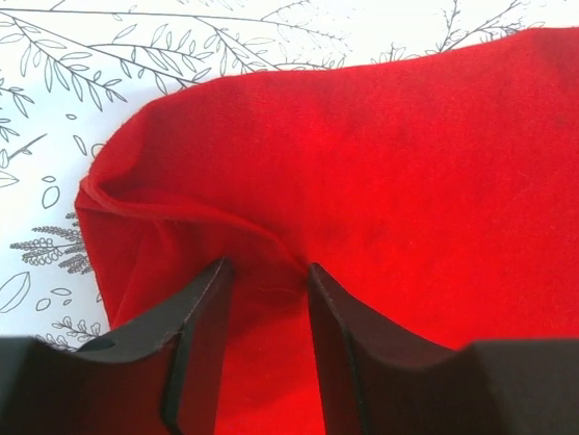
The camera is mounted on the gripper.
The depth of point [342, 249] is 6in.
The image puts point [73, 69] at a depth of 5in.
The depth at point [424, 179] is 6in.
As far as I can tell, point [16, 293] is 6in from the camera.
